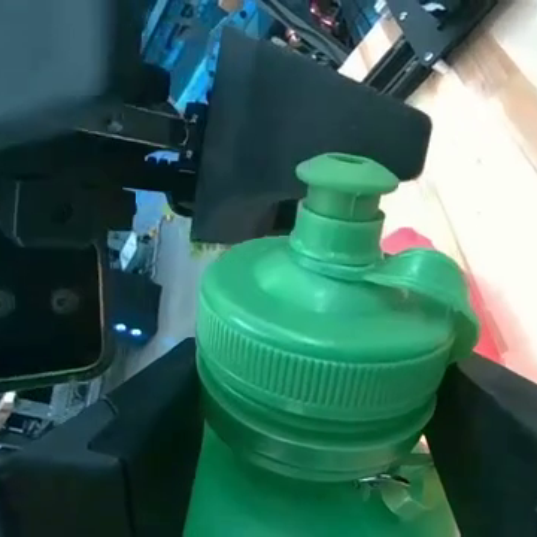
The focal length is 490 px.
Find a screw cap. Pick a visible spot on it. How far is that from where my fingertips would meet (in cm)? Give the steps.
Where the fingertips would meet: at (314, 358), depth: about 11.0 cm
Screw cap: at (330, 331), depth: about 7.2 cm
Ahead = object depth - fingertip depth = 7.2 - 11.0 = -3.8 cm
Right of the fingertips: about -0.1 cm
Down from the fingertips: about -1.0 cm
Total distance = sqrt(ahead^2 + right^2 + down^2) = sqrt((-3.8)^2 + (-0.1)^2 + (-1.0)^2) = 3.9 cm
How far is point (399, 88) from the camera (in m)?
0.533
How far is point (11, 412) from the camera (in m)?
3.145
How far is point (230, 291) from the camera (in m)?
0.080
